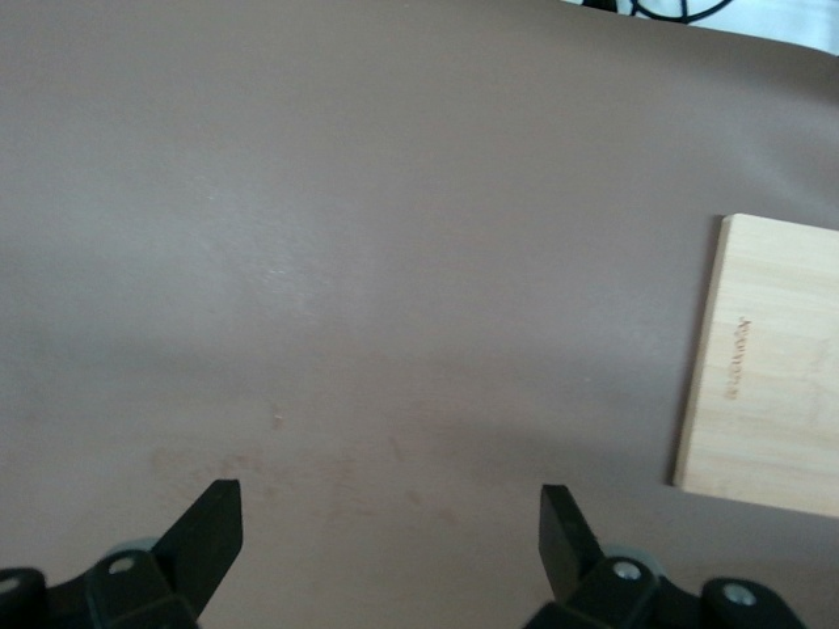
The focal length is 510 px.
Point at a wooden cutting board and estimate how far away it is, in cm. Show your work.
Position in the image: (758, 444)
Opposite edges: (755, 502), (801, 226)
Span in the image = √((801 - 755)² + (502 - 226)²) = 280 px
Real span ≈ 24.1 cm
Depth = focal length · real span / span in the image = 510 · 24.1 / 280 = 43.9 cm
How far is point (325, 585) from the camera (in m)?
0.440
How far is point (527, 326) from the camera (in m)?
0.438
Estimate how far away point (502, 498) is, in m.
0.441
